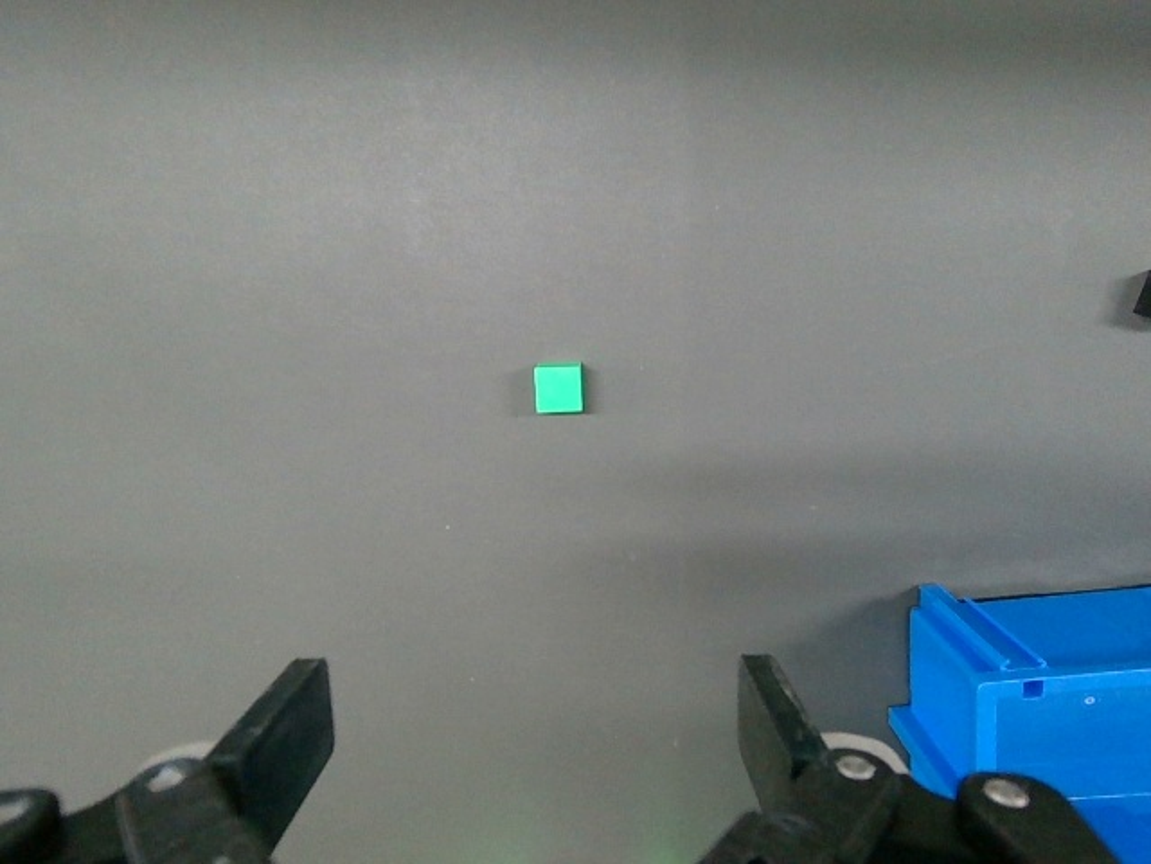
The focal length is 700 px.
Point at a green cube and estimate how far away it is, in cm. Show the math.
Position in the image: (558, 378)
Edges: (559, 364), (559, 413)
Size in pixels = 413 - 364 = 49 px
Real size ~ 3.9 cm
Depth = focal length * real size / size in pixels = 700 * 3.9 / 49 = 55.7 cm
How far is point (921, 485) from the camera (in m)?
0.577
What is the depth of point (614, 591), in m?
0.605
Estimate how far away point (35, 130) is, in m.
0.539
